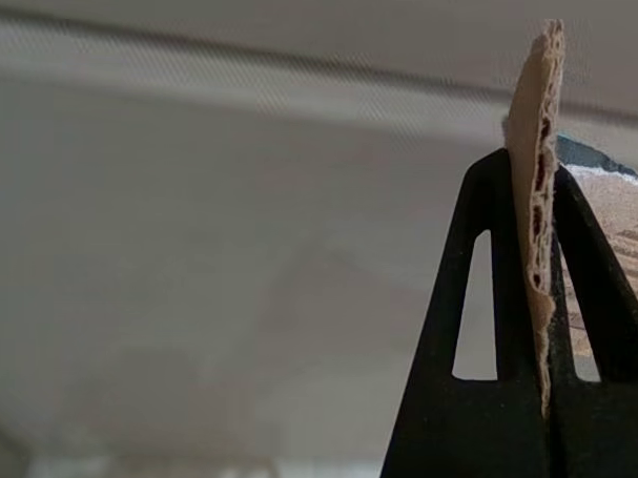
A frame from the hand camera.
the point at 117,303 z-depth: 31 cm
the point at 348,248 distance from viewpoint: 25 cm
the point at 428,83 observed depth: 18 cm
